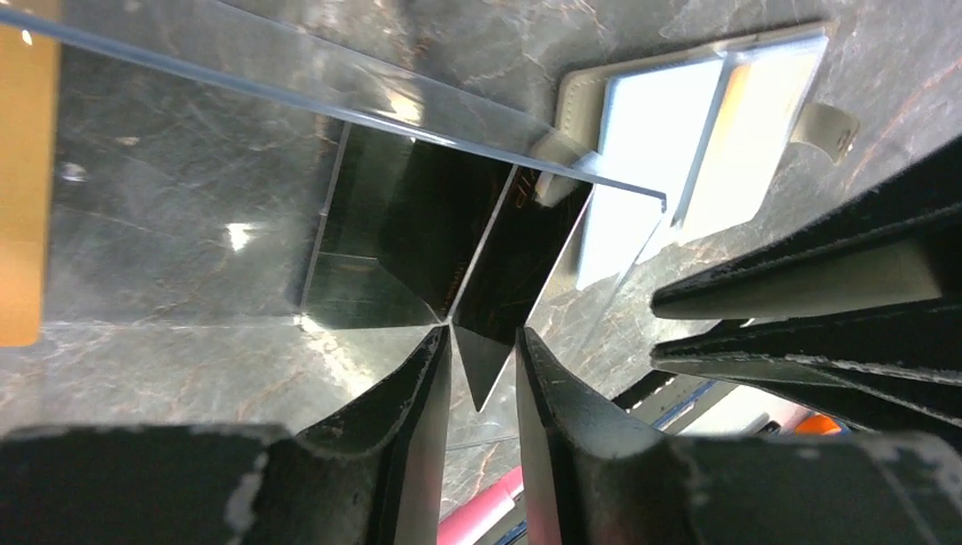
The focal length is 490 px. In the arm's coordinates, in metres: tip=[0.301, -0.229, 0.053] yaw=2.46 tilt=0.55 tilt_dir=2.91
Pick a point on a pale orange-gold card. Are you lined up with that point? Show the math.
Pale orange-gold card: at (28, 50)
Where the gripper would land: (421, 257)
Error right in the image ≈ -0.080 m
Error up in the image ≈ 0.081 m
Image right, in the arm's axes = (cos(yaw), sin(yaw)) = (cos(2.46), sin(2.46)) = (-0.777, 0.630)
Image up, in the arm's axes = (-sin(yaw), cos(yaw)) = (-0.630, -0.777)
Move = error right × image right + error up × image up = -0.080 × (-0.777, 0.630) + 0.081 × (-0.630, -0.777) = (0.011, -0.113) m
Target = tip + move = (0.301, -0.229) + (0.011, -0.113) = (0.312, -0.342) m
Distance to move = √(0.011² + (-0.113)²) = 0.114 m
Lined up (within 0.02 m)? 0.114 ≥ 0.02, so no
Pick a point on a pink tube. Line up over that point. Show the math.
Pink tube: at (475, 517)
Where the gripper would land: (421, 257)
Error right in the image ≈ 0.021 m
Error up in the image ≈ -0.225 m
Image right, in the arm's axes = (cos(yaw), sin(yaw)) = (cos(2.46), sin(2.46)) = (-0.777, 0.630)
Image up, in the arm's axes = (-sin(yaw), cos(yaw)) = (-0.630, -0.777)
Move = error right × image right + error up × image up = 0.021 × (-0.777, 0.630) + (-0.225) × (-0.630, -0.777) = (0.125, 0.188) m
Target = tip + move = (0.301, -0.229) + (0.125, 0.188) = (0.426, -0.041) m
Distance to move = √(0.125² + 0.188²) = 0.226 m
Lined up to begin with (within 0.02 m)? 0.226 ≥ 0.02, so no
